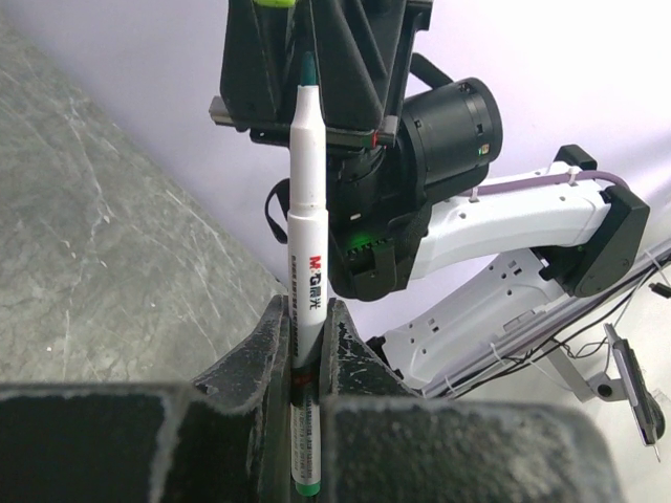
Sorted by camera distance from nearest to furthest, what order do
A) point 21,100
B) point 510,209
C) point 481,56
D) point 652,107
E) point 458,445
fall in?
point 458,445 < point 510,209 < point 21,100 < point 481,56 < point 652,107

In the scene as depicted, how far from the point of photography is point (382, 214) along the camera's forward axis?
300 millimetres

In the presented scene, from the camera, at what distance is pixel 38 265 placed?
0.41m

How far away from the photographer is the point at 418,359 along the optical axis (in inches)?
19.02

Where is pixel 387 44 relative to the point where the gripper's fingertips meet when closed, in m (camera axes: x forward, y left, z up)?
(0.033, -0.028, 0.102)

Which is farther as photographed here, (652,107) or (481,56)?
(652,107)

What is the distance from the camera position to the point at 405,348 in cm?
49.7

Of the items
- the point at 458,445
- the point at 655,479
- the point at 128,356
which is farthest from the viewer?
the point at 655,479

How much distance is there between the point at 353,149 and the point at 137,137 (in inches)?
26.67

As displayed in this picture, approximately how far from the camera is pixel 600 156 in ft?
2.49

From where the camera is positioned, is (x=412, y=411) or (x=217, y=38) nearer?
(x=412, y=411)

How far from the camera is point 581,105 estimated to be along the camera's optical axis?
0.72 meters

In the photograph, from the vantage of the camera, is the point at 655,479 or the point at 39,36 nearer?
the point at 39,36

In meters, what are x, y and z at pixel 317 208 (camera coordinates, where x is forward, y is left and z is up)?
(0.106, 0.004, 0.010)

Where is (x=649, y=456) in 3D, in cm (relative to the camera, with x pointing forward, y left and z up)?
(115.6, -81.1, -52.9)

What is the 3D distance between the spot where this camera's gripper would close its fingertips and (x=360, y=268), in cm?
15.4

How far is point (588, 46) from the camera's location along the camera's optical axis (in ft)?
2.25

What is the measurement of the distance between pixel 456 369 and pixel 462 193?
57.5 cm

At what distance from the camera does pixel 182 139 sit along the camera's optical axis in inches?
29.49

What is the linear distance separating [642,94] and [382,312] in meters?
0.56

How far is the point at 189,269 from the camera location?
0.59 metres

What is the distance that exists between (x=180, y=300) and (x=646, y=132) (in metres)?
0.77

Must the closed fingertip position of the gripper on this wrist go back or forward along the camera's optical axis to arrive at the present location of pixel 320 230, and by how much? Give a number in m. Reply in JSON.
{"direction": "back", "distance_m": 0.041}

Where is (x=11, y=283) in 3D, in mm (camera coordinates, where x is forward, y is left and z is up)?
(382, 277, -27)

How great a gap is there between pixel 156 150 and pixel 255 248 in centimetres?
23.4

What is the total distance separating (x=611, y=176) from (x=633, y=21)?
450 mm

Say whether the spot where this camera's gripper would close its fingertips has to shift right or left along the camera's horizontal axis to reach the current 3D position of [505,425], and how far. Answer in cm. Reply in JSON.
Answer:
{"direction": "right", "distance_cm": 1.9}
